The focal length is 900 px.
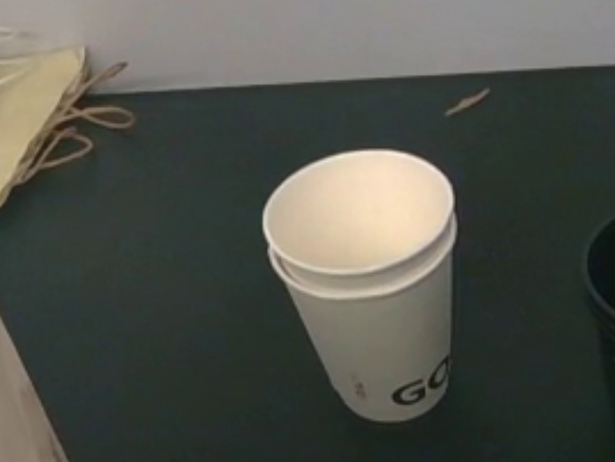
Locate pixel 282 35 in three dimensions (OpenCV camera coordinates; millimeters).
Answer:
(-23, -166, 765)

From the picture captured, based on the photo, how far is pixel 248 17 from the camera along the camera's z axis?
2.494 ft

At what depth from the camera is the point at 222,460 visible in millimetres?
489

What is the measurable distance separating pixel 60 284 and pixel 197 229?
10.7 centimetres

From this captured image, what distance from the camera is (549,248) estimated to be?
566mm

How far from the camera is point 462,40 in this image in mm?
730

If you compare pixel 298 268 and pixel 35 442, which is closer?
pixel 35 442

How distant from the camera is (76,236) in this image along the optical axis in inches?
26.23

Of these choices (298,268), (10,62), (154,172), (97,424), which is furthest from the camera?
(10,62)

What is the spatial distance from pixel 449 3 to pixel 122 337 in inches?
14.16

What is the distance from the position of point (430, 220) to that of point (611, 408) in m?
0.12

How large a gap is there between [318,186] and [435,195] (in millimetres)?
59

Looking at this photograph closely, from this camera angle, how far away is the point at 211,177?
687 millimetres

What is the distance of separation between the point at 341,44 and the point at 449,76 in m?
0.09

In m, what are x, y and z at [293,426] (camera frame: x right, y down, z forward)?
(-0.009, 0.107, 0.499)

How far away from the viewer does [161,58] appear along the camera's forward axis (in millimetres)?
812

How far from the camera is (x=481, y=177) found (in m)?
0.63

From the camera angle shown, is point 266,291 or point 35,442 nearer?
point 35,442

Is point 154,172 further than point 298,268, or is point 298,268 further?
point 154,172

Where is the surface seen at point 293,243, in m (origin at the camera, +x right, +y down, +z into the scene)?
(-0.008, 0.006, 0.442)

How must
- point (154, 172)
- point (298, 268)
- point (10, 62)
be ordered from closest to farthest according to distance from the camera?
point (298, 268), point (154, 172), point (10, 62)

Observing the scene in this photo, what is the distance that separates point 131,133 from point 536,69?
32.8 centimetres

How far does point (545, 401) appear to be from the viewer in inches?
19.05
